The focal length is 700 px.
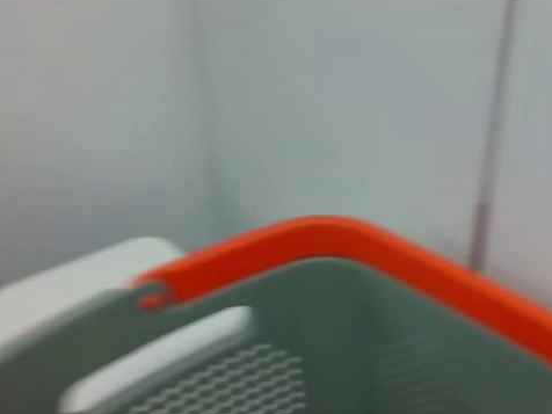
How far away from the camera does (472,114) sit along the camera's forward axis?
423 mm

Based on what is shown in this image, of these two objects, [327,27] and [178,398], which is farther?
[327,27]

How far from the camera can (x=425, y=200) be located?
49.0cm

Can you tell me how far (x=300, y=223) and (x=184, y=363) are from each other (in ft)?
0.339

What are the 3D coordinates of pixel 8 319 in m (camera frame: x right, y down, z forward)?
(-0.235, 0.100, 0.639)

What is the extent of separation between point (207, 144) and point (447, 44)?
0.421m

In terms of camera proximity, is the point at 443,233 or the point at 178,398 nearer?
the point at 178,398

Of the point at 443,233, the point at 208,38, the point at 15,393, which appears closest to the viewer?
the point at 15,393

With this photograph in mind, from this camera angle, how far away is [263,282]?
15.73 inches

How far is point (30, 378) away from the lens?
1.086ft

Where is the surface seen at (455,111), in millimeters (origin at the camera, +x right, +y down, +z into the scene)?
(112, -59, 436)

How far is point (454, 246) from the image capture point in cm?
47.5

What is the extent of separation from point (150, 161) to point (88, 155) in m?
0.065

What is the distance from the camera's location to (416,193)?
496 mm

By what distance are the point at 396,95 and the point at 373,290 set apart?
150 millimetres

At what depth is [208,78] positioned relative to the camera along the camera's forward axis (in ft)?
2.447

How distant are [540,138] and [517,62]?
1.67 inches

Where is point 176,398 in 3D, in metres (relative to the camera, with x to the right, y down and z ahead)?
(-0.056, 0.109, 0.400)

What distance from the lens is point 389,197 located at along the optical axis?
0.530 meters

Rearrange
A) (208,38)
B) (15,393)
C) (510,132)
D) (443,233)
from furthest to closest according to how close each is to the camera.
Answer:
(208,38) > (443,233) > (510,132) > (15,393)

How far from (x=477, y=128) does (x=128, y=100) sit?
17.59 inches

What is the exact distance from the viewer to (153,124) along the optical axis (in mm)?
784

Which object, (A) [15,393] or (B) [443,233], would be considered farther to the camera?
(B) [443,233]
